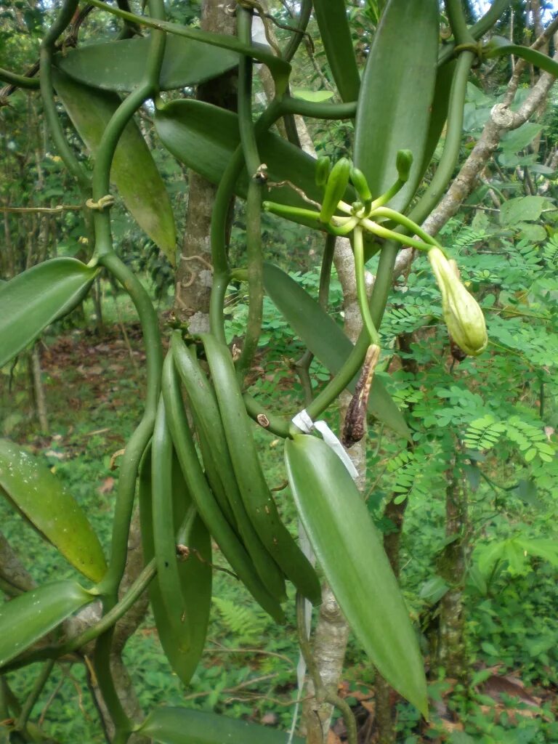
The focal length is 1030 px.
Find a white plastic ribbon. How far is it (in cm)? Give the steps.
Pixel: (327, 438)
Edges: (299, 412), (358, 473)
Size in the image = √((358 − 299)² + (473 − 412)²) = 85 px
True size ≈ 5.4 cm
Distance from the camera = focal length × true size / size in the image = 1030 × 5.4 / 85 = 65.4 cm
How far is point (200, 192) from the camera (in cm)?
94.3
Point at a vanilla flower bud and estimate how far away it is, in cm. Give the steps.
Pixel: (458, 306)
Edges: (434, 248), (478, 353)
Size in the image = √((478 − 434)² + (353 − 248)²) = 114 px
True size ≈ 6.9 cm
Distance from the camera = focal length × true size / size in the image = 1030 × 6.9 / 114 = 62.3 cm
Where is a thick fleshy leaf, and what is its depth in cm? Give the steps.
Pixel: (354, 564)
Edges: (298, 437), (426, 713)
Size in the image = √((426 − 298)² + (713 − 437)²) = 304 px
True size ≈ 17.8 cm
Distance from the camera = focal length × true size / size in the image = 1030 × 17.8 / 304 = 60.3 cm
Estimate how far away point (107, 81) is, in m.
0.841
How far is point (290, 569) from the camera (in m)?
0.686
